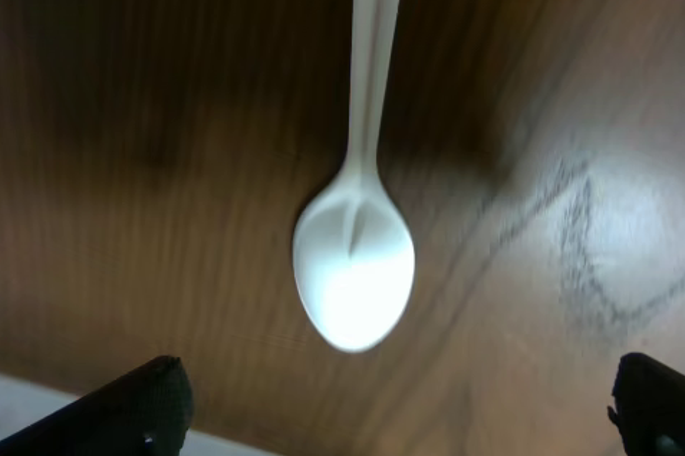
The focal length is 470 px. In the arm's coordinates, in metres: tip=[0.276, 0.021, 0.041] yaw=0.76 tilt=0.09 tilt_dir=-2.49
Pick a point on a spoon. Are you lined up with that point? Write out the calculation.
Spoon: pixel (351, 238)
Where the gripper would land: (410, 262)
Error right in the image: about -0.019 m
Error up in the image: about 0.008 m
Image right, in the arm's axes = (cos(yaw), sin(yaw)) = (cos(0.76), sin(0.76)) = (0.725, 0.689)
Image up, in the arm's axes = (-sin(yaw), cos(yaw)) = (-0.689, 0.725)
Move = error right * image right + error up * image up = -0.019 * (0.725, 0.689) + 0.008 * (-0.689, 0.725) = (-0.019, -0.007) m
Goal = tip + move = (0.276, 0.021) + (-0.019, -0.007) = (0.257, 0.014) m
Length of the move = sqrt((-0.019)^2 + (-0.007)^2) = 0.02025 m
Lined up (within 0.02 m)? 0.02025 >= 0.02, so no
